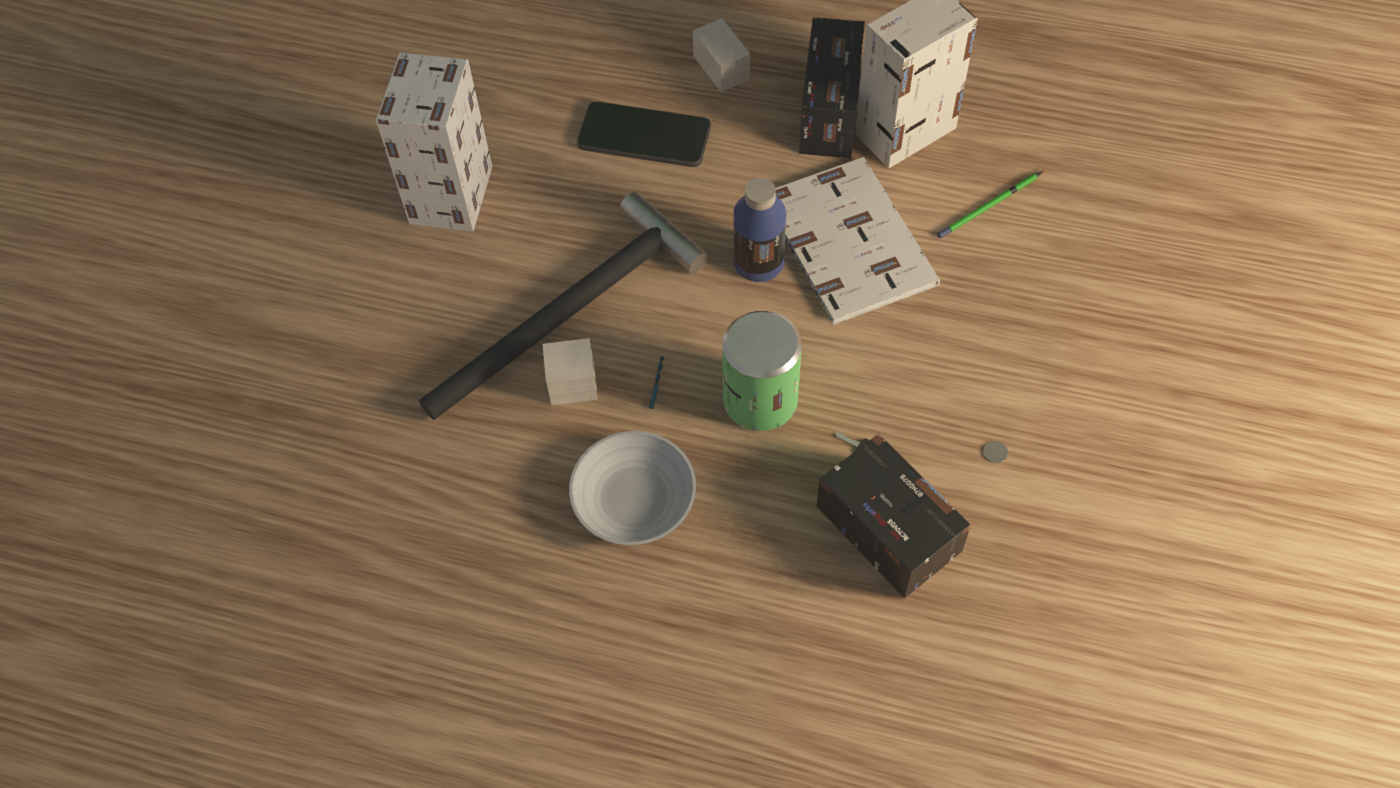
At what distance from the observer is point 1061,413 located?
1.435 meters

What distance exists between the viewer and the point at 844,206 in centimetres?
155.6

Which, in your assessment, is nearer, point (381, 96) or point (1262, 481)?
point (1262, 481)

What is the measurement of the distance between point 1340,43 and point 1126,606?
0.767 meters

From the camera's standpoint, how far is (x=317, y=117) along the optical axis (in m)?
1.648

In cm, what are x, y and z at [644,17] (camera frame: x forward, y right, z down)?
(171.4, -6.5, -44.3)

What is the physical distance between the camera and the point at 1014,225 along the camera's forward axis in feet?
5.088

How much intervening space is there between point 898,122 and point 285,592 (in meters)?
0.778

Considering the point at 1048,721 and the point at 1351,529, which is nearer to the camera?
the point at 1048,721

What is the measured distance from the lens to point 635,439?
55.43 inches

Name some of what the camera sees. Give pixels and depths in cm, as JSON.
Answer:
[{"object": "phone", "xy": [644, 134], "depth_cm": 161.4}, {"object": "box", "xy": [913, 76], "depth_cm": 148.0}]

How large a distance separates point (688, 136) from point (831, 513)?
19.14 inches

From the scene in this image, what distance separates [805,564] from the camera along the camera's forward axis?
1360 millimetres

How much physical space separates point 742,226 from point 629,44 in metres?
0.362

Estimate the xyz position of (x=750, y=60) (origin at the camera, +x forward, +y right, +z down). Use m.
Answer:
(1.677, 0.058, -0.384)

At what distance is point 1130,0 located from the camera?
5.613 feet

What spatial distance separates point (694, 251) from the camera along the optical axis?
59.47 inches
